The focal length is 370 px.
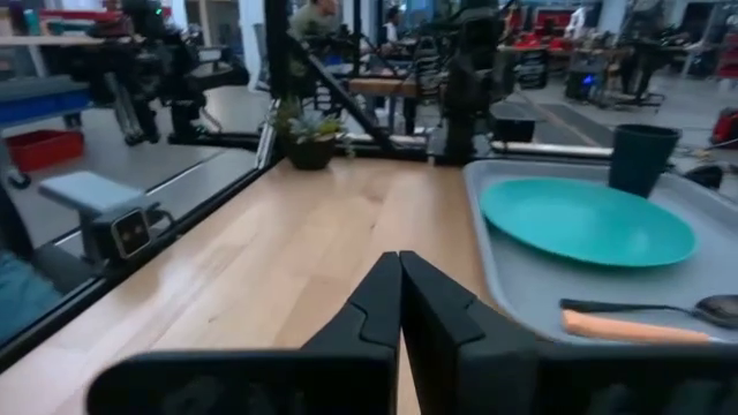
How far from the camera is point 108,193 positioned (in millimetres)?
453

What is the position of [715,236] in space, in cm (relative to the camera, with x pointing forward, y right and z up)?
(46.5, 43.9, -3.7)

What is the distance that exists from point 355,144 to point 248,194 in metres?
0.270

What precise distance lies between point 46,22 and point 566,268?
4.339 meters

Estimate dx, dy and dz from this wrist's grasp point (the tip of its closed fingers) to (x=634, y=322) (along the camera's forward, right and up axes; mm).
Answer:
(216, 225, -82)

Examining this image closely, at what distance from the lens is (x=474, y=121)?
0.716 meters

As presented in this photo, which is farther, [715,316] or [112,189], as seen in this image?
[112,189]

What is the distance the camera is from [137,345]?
0.996 ft

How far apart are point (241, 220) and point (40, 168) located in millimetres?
3651

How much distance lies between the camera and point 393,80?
2.087 meters

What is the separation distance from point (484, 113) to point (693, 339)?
507mm

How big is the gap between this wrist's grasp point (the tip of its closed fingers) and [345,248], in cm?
34.3

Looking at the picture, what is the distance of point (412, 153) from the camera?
757mm

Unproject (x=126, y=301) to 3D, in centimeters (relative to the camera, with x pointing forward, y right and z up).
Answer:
(35.5, -23.1, -9.0)

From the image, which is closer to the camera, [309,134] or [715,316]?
[715,316]

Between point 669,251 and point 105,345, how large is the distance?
1.858 feet

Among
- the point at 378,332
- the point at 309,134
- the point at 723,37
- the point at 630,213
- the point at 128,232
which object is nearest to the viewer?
the point at 378,332

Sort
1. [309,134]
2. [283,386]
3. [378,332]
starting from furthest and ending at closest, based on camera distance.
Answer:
1. [309,134]
2. [378,332]
3. [283,386]

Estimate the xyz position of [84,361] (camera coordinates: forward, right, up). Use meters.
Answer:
(0.287, -0.220, -0.120)

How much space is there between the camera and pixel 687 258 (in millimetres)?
421

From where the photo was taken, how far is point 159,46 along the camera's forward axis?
697 mm

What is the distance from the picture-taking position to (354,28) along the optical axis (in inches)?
88.76

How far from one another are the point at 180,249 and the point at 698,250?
615 millimetres

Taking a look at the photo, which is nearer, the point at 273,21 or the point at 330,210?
the point at 330,210

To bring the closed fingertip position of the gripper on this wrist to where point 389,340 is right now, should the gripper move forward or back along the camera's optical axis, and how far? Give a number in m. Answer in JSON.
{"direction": "back", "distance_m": 0.049}

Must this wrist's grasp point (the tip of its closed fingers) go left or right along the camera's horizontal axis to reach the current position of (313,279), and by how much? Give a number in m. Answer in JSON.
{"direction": "left", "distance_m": 0.067}

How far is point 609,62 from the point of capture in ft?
15.884
